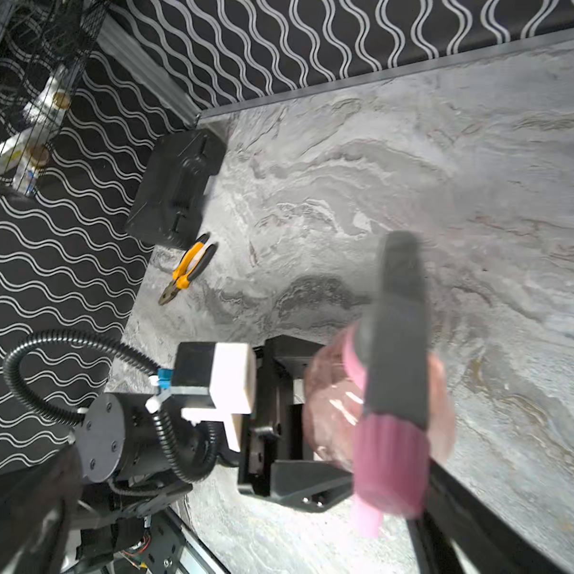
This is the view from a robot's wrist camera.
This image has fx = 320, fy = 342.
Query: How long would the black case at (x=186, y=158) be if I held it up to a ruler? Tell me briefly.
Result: That's around 23.7 centimetres.
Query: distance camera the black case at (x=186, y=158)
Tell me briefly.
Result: Its depth is about 66.1 centimetres.
